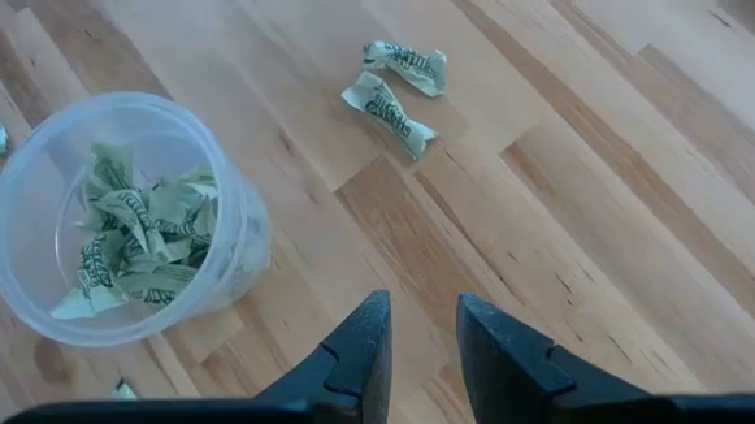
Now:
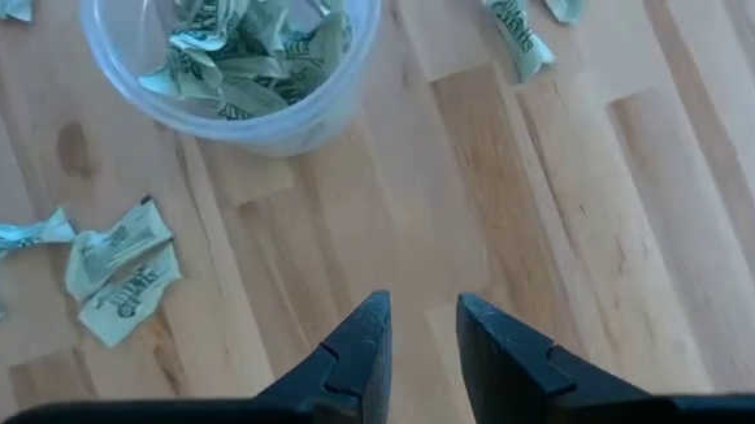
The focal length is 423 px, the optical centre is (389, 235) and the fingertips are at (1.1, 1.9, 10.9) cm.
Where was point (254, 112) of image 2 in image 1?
[174, 289]
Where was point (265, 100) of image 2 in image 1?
[180, 275]
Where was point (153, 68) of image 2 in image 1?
[68, 292]
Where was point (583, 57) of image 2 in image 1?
[465, 119]
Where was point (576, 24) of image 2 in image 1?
[445, 94]
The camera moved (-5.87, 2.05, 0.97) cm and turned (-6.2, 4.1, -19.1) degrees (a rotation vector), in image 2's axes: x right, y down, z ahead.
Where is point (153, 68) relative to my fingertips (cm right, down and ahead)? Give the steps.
Same point in image 1: (68, 292)
Lens distortion: small
Without the rotation = (68, 292) rotated by (6.2, -4.1, 19.1) degrees = (23, 129)
Parallax in x = 23 - 153 = -130 px
Pixels from centre = 23 - 389 = -366 px
Depth = (focal length * move right - pixels from centre * move ahead) / parallax = (423 * (-5.87) - (-366) * 0.97) / (-130) = (-2483.01 - (-355.02)) / (-130) = -2127.99 / (-130) = 16.4 cm
Right of the camera = (x - centre x) * depth / focal length = (153 - 389) * 16.4 / 423 = -9.1 cm
Down from the camera = (y - centre y) * depth / focal length = (68 - 235) * 16.4 / 423 = -6.5 cm
From the fingertips = (right, down, depth) - fingertips = (-9.1, -6.5, 16.4) - (1.1, 1.9, 10.9) = (-10.2, -8.4, 5.5) cm
Would the fingertips close on that exact spot? no
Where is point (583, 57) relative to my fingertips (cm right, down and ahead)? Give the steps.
Same point in image 1: (465, 119)
Lens distortion: small
Without the rotation = (465, 119) rotated by (6.2, -4.1, 19.1) degrees = (478, 98)
Parallax in x = 478 - 583 = -105 px
Pixels from centre = 478 - 389 = 89 px
Depth = (focal length * move right - pixels from centre * move ahead) / parallax = (423 * (-5.87) - 89 * 0.97) / (-105) = (-2483.01 - 86.33) / (-105) = -2569.34 / (-105) = 24.5 cm
Right of the camera = (x - centre x) * depth / focal length = (583 - 389) * 24.5 / 423 = 11.2 cm
Down from the camera = (y - centre y) * depth / focal length = (57 - 235) * 24.5 / 423 = -10.3 cm
From the fingertips = (right, down, depth) - fingertips = (11.2, -10.3, 24.5) - (1.1, 1.9, 10.9) = (10.1, -12.2, 13.6) cm
Would the fingertips close on that exact spot? no
